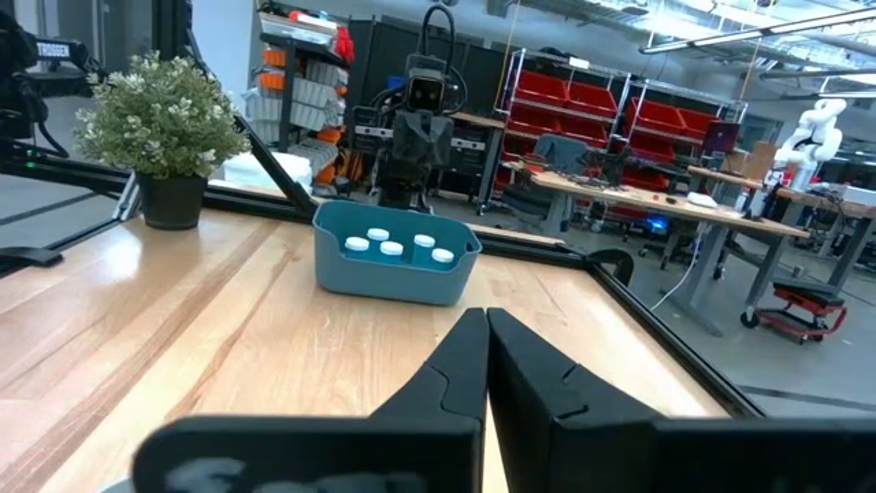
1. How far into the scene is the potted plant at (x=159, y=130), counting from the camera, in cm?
About 51.4 centimeters
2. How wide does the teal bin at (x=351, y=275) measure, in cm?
About 18.3 centimeters
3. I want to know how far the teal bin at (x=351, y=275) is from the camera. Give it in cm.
About 50.8 centimeters
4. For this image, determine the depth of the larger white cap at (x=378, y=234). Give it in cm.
About 56.1 centimeters
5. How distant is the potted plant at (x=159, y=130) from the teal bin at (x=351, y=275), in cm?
About 28.3 centimeters
